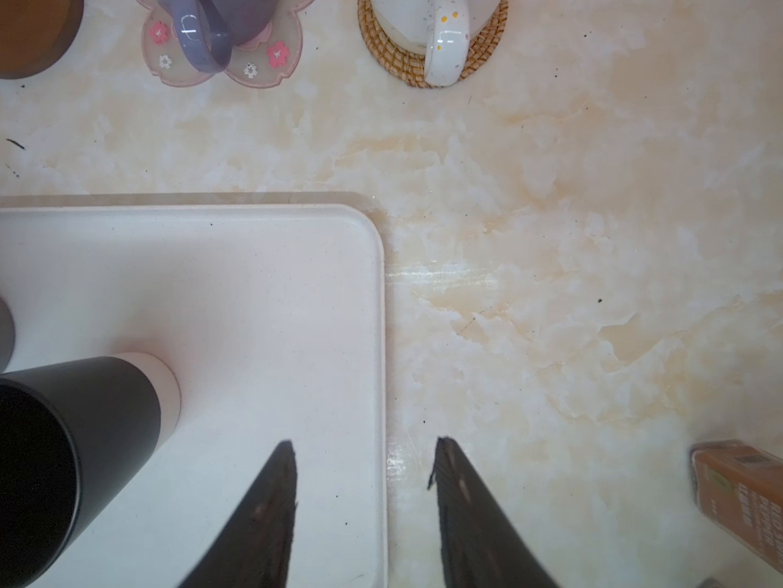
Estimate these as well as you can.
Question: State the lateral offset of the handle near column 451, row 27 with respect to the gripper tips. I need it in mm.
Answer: 41 mm right

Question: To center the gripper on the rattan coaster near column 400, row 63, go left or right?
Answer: Right

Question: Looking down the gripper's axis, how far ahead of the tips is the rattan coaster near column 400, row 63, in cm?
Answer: 23.0 cm

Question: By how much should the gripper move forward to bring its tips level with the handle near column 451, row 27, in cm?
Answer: 13.9 cm

